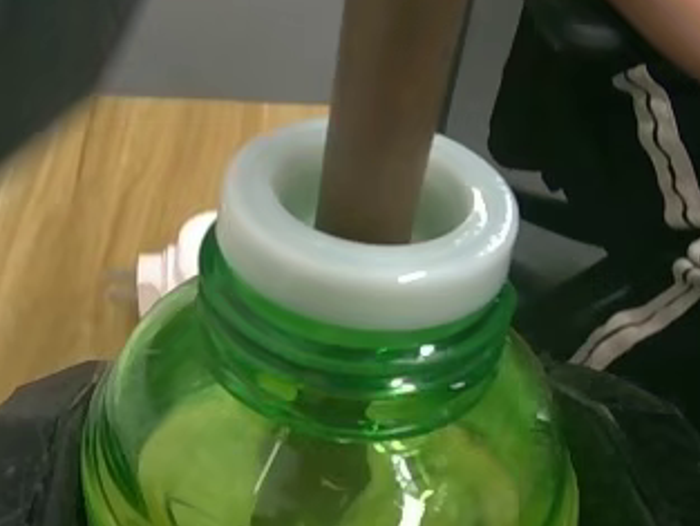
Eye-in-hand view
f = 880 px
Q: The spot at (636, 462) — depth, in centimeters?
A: It's 7.1 centimeters away.
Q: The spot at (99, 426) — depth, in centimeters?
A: It's 7.2 centimeters away.
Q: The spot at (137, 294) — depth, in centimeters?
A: It's 36.9 centimeters away.
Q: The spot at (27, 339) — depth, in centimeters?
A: It's 37.1 centimeters away.
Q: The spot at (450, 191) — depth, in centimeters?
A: It's 7.0 centimeters away.
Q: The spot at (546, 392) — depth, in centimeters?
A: It's 7.8 centimeters away.
